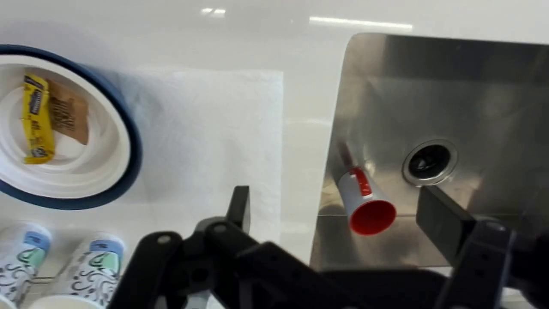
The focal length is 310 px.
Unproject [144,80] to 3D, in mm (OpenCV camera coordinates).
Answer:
(-144, -84, 346)

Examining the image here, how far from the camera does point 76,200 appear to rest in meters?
0.35

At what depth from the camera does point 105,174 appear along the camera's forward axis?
1.141ft

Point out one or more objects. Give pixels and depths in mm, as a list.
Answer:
- brown packet (68,113): 323 mm
- paper sheet (209,132): 385 mm
- yellow packet (38,122): 322 mm

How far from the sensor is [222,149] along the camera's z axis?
15.66 inches

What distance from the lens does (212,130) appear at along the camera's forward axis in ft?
1.26

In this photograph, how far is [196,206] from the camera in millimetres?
445

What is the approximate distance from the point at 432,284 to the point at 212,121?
322 millimetres

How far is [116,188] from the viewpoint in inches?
13.70

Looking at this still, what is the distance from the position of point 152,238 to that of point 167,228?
0.38m

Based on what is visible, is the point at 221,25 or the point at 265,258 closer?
the point at 265,258

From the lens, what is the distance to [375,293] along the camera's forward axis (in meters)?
0.09

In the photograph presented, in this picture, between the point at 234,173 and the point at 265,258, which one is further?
the point at 234,173

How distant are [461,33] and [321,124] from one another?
0.587 ft

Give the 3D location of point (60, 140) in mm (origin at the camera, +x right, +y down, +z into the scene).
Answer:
(-239, -18, 349)

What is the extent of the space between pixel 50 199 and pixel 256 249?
1.128 feet

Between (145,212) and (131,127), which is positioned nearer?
(131,127)

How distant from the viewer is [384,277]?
92mm
